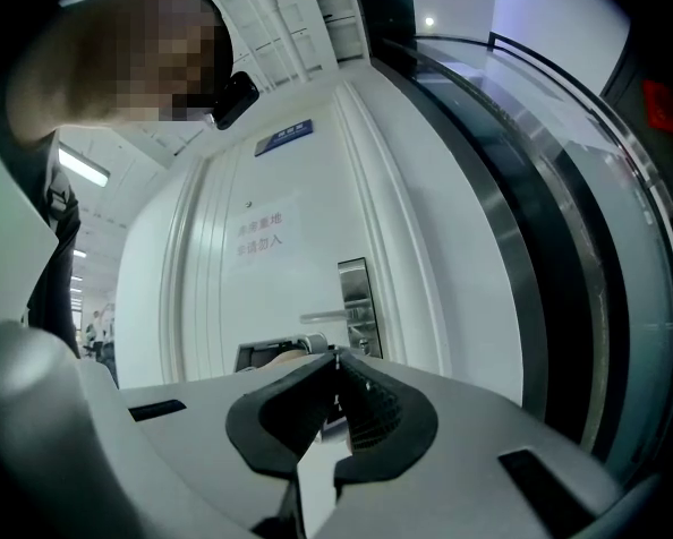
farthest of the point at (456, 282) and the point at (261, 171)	The point at (261, 171)
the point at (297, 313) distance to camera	42.5 cm
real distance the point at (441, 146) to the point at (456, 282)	40.5 cm
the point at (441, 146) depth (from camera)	40.0 cm
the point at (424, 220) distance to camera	36.2 cm
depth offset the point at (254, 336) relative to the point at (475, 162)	13.4 cm
